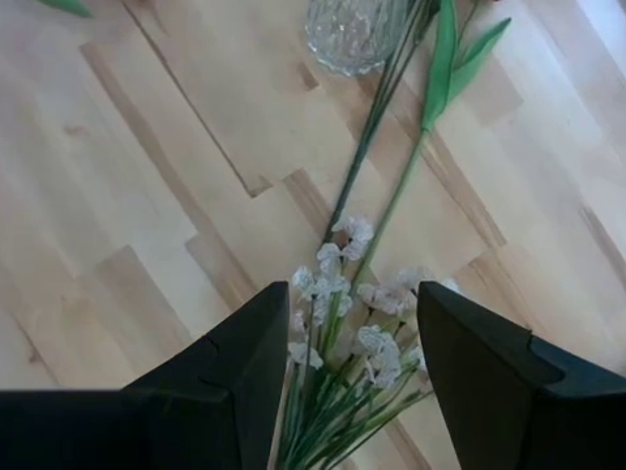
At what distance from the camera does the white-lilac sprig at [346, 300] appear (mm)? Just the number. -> 299
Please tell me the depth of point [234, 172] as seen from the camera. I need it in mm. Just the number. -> 305
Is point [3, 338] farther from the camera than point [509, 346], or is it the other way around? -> point [3, 338]
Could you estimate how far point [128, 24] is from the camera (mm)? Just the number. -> 301
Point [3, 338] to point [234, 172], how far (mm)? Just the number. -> 189
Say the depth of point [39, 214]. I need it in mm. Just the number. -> 292
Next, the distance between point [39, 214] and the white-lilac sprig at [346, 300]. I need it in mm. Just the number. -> 218
